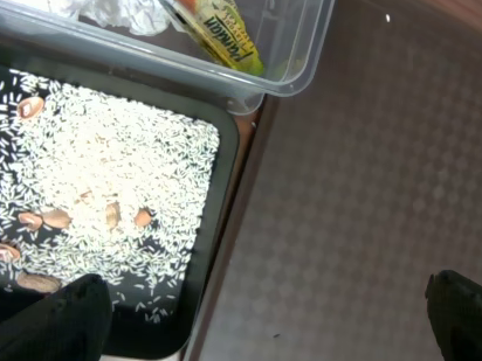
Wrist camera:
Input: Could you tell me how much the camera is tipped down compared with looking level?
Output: 78°
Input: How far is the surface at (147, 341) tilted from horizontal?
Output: 78°
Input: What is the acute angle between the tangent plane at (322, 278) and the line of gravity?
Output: 89°
